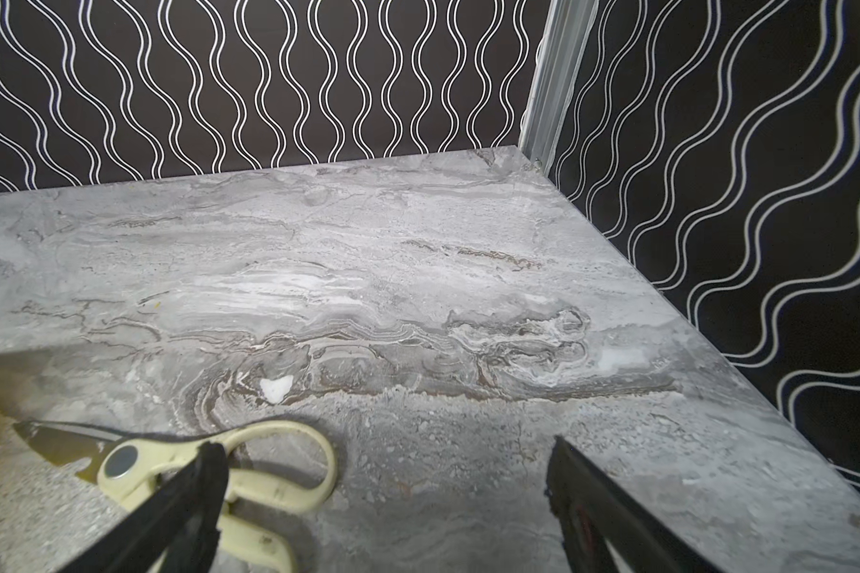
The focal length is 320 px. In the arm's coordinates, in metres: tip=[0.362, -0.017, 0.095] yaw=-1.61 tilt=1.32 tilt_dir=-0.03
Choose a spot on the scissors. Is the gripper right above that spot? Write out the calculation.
Scissors: at (132, 460)
Where the gripper would land: (393, 541)
Gap right in the picture ≈ -0.138 m
Gap up in the picture ≈ 0.032 m
Picture right, in the arm's axes = (cos(yaw), sin(yaw)) = (cos(-1.61), sin(-1.61)) = (-0.039, -0.999)
Picture up, in the arm's axes = (-sin(yaw), cos(yaw)) = (0.999, -0.039)
Move = gap right × picture right + gap up × picture up = -0.138 × (-0.039, -0.999) + 0.032 × (0.999, -0.039) = (0.037, 0.137) m
Goal = tip + move = (0.362, -0.017) + (0.037, 0.137) = (0.399, 0.120) m
Distance to move = √(0.037² + 0.137²) = 0.142 m
Lined up (within 0.02 m)? 0.142 ≥ 0.02, so no
